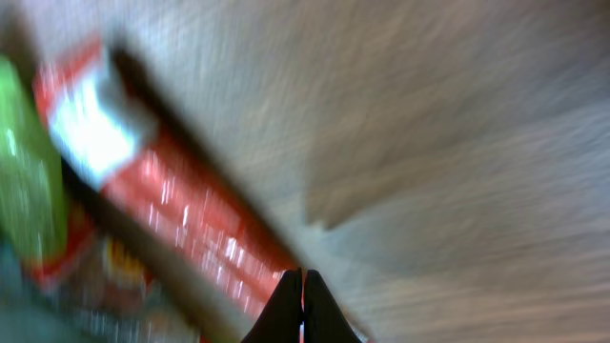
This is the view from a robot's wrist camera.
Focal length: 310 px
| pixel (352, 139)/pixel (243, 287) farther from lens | pixel (243, 287) |
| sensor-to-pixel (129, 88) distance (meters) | 0.091 |
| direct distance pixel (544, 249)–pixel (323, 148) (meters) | 0.076 |
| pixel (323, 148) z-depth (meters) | 0.092 |
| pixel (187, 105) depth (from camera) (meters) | 0.093 |
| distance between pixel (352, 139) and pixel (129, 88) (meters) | 0.067 |
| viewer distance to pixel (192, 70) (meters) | 0.087 |
